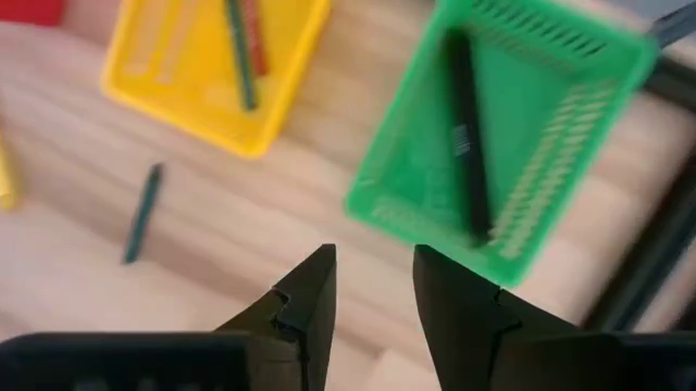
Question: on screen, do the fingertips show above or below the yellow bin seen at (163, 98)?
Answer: Below.

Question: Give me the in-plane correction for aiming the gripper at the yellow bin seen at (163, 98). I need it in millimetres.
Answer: Left: 139 mm, up: 34 mm.

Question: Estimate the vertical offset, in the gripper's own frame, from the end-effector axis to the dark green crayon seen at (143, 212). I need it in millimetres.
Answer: Down: 57 mm.

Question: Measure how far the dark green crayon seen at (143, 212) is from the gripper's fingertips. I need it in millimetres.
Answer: 249 mm.

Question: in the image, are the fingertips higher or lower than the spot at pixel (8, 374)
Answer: Higher.

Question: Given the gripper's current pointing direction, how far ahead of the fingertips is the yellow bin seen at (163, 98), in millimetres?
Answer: 162 mm.

